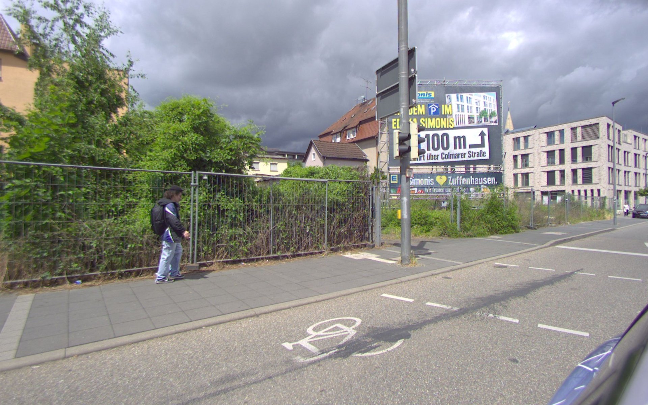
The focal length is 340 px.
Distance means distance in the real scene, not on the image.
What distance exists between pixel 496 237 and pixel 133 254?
11.8 meters

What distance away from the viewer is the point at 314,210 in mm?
8977

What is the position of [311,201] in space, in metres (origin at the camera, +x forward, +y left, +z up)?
(8.90, 0.22, -0.08)

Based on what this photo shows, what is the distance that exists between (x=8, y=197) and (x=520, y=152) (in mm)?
71780

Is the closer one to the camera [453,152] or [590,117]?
[453,152]

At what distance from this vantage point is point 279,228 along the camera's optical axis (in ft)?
26.6

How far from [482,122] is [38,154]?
1781 centimetres

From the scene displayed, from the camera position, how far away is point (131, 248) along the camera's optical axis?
6.22 m

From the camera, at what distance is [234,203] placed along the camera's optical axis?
751 centimetres

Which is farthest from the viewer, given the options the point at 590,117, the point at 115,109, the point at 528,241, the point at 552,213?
the point at 590,117

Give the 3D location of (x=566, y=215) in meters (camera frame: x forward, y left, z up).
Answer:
(21.77, -16.05, -1.05)

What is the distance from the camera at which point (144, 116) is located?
381 inches

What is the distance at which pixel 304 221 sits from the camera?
861 centimetres

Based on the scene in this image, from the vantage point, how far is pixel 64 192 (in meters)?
5.79

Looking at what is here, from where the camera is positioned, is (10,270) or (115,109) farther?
(115,109)

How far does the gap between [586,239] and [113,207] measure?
16.2 metres

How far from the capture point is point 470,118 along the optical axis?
1721 cm

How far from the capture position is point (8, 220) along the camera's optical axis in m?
5.41

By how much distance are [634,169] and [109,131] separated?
80.3 metres

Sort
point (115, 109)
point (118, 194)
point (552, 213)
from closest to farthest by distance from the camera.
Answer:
1. point (118, 194)
2. point (115, 109)
3. point (552, 213)

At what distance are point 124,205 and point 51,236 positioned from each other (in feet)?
8.90

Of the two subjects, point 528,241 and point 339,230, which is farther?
point 528,241

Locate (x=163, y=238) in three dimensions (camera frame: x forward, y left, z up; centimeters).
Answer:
(583, 272, -67)
